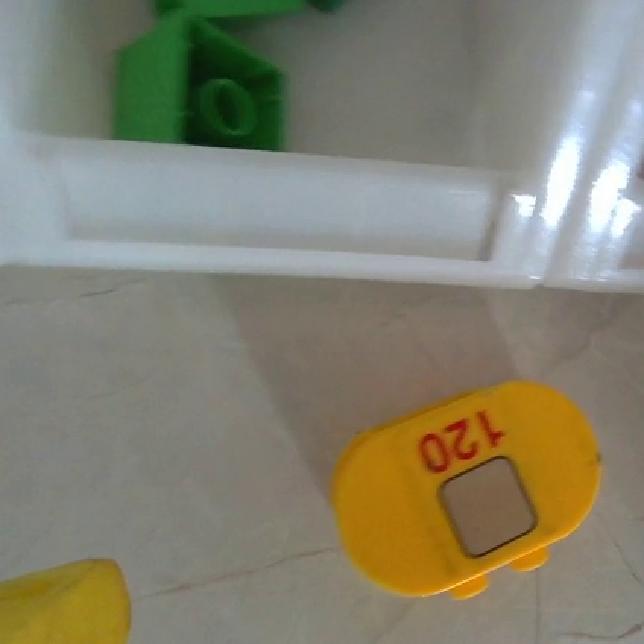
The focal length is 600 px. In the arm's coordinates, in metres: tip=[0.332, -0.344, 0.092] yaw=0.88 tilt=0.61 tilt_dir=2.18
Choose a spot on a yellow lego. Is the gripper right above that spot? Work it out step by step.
Yellow lego: pixel (467, 486)
Going straight down, the gripper lands at: (373, 549)
Gap right in the picture ≈ 0.021 m
Gap up in the picture ≈ 0.014 m
Picture right, in the arm's axes = (cos(yaw), sin(yaw)) = (cos(0.88), sin(0.88)) = (0.637, 0.771)
Picture up, in the arm's axes = (-sin(yaw), cos(yaw)) = (-0.771, 0.637)
Move = gap right × picture right + gap up × picture up = 0.021 × (0.637, 0.771) + 0.014 × (-0.771, 0.637) = (0.003, 0.025) m
Goal = tip + move = (0.332, -0.344) + (0.003, 0.025) = (0.335, -0.319) m
Distance to move = √(0.003² + 0.025²) = 0.025 m
Lined up (within 0.02 m)? 0.025 ≥ 0.02, so no
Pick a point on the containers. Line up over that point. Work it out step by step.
Containers: pixel (275, 205)
Going straight down, the gripper lands at: (373, 549)
Gap right in the picture ≈ -0.022 m
Gap up in the picture ≈ 0.072 m
Picture right, in the arm's axes = (cos(yaw), sin(yaw)) = (cos(0.88), sin(0.88)) = (0.637, 0.771)
Picture up, in the arm's axes = (-sin(yaw), cos(yaw)) = (-0.771, 0.637)
Move = gap right × picture right + gap up × picture up = -0.022 × (0.637, 0.771) + 0.072 × (-0.771, 0.637) = (-0.070, 0.029) m
Goal = tip + move = (0.332, -0.344) + (-0.070, 0.029) = (0.262, -0.315) m
Distance to move = √((-0.070)² + 0.029²) = 0.076 m
Lined up before moving (within 0.02 m)? 0.076 ≥ 0.02, so no
